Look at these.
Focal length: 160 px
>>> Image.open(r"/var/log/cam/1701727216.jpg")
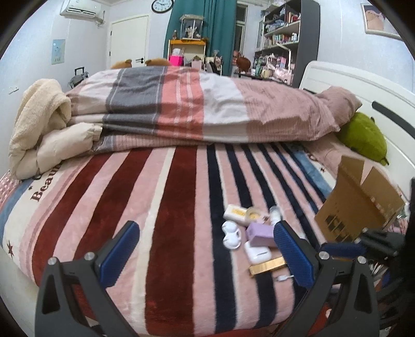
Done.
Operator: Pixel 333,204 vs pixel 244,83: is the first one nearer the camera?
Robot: Yes.
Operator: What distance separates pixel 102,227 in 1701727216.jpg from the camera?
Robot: The estimated depth of pixel 102,227 in 1701727216.jpg from the camera is 25.3 centimetres.
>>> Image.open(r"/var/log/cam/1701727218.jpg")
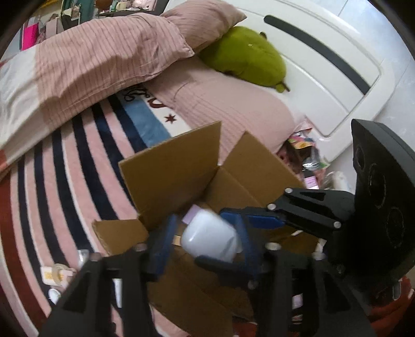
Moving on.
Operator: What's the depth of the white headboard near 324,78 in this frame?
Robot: The white headboard near 324,78 has a depth from the camera of 39.2 centimetres.
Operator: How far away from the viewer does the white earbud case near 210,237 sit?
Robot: In camera coordinates, the white earbud case near 210,237 has a depth of 10.4 centimetres.
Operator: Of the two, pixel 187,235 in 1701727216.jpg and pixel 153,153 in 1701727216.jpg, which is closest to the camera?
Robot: Between pixel 187,235 in 1701727216.jpg and pixel 153,153 in 1701727216.jpg, the one more in the foreground is pixel 187,235 in 1701727216.jpg.
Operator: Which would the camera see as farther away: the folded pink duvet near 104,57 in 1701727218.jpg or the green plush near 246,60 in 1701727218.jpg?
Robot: Out of the folded pink duvet near 104,57 in 1701727218.jpg and the green plush near 246,60 in 1701727218.jpg, the one further from the camera is the green plush.
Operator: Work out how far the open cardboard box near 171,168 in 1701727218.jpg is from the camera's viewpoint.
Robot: From where the picture was taken, the open cardboard box near 171,168 in 1701727218.jpg is about 16.6 centimetres away.
